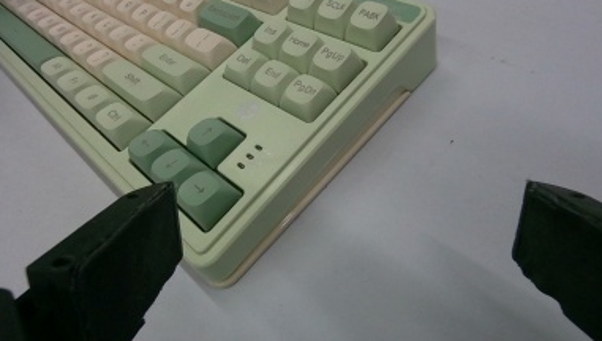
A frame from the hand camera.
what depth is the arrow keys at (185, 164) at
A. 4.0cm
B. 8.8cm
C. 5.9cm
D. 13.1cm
D. 13.1cm
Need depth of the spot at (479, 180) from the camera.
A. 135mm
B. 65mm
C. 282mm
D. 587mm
A. 135mm
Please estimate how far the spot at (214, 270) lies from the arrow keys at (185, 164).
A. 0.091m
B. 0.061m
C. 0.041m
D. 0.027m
C. 0.041m
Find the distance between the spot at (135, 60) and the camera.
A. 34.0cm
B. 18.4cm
B. 18.4cm
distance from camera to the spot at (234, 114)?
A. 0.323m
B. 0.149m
B. 0.149m
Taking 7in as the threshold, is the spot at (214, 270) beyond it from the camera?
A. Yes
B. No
B. No
